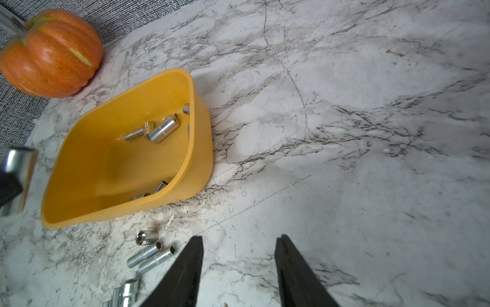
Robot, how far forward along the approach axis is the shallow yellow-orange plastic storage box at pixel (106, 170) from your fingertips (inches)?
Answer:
Something like 7.5 inches.
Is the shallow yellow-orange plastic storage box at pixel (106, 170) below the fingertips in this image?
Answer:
No.
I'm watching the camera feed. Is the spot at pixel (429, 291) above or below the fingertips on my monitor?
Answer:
In the frame, the spot at pixel (429, 291) is below the fingertips.
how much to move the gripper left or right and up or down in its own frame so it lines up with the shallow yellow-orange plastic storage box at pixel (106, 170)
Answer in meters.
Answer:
It's 0.237 meters to the left and 0.077 meters down.
